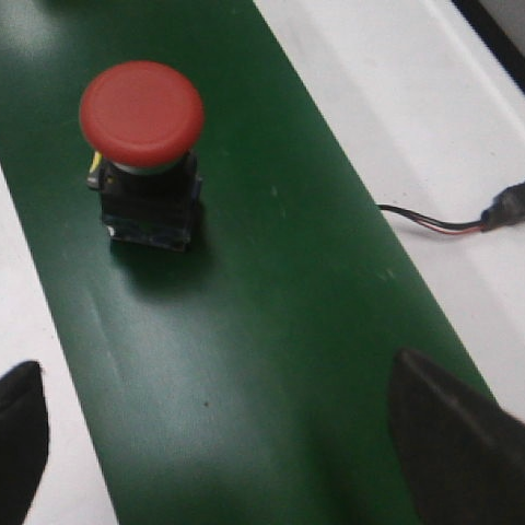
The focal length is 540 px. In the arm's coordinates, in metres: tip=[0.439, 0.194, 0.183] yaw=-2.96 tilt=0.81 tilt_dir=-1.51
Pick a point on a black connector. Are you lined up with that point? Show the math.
Black connector: pixel (514, 202)
Going straight down, the gripper lands at: (198, 441)
Offset right in the image ≈ 0.188 m
Offset up in the image ≈ 0.136 m
Image right, in the arm's axes = (cos(yaw), sin(yaw)) = (cos(-2.96), sin(-2.96)) = (-0.984, -0.181)
Image up, in the arm's axes = (-sin(yaw), cos(yaw)) = (0.181, -0.984)
Move = offset right · image right + offset up · image up = 0.188 · (-0.984, -0.181) + 0.136 · (0.181, -0.984) = (-0.160, -0.168) m
New position = tip + move = (0.439, 0.194) + (-0.160, -0.168) = (0.279, 0.026) m
Length of the move = √((-0.160)² + (-0.168)²) = 0.232 m
Lined up (within 0.02 m)? 0.232 ≥ 0.02, so no
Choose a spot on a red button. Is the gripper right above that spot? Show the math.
Red button: pixel (141, 131)
Going straight down, the gripper lands at: (198, 441)
Offset right in the image ≈ -0.022 m
Offset up in the image ≈ 0.076 m
Image right, in the arm's axes = (cos(yaw), sin(yaw)) = (cos(-2.96), sin(-2.96)) = (-0.984, -0.181)
Image up, in the arm's axes = (-sin(yaw), cos(yaw)) = (0.181, -0.984)
Move = offset right · image right + offset up · image up = -0.022 · (-0.984, -0.181) + 0.076 · (0.181, -0.984) = (0.035, -0.071) m
New position = tip + move = (0.439, 0.194) + (0.035, -0.071) = (0.474, 0.123) m
Length of the move = √(0.035² + (-0.071)²) = 0.079 m
Lined up (within 0.02 m)? 0.079 ≥ 0.02, so no
